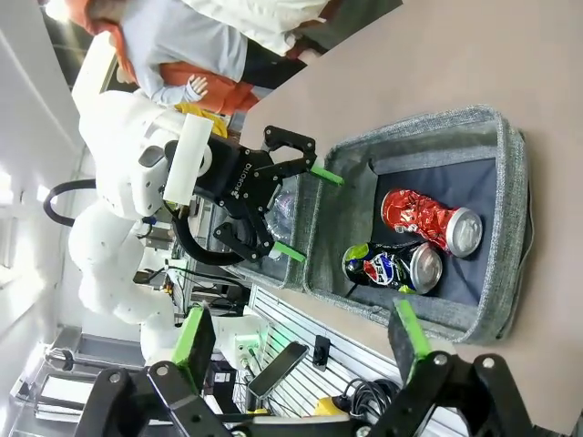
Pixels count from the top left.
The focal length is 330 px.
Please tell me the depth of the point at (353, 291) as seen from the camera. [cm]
About 48.0 cm.
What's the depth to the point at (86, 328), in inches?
Maybe 178.5 in.
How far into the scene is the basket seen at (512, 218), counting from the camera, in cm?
It's about 24.3 cm away.
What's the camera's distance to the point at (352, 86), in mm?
It's roughly 605 mm from the lens.
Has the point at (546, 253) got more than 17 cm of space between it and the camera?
Yes.
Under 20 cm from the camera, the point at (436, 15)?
No.
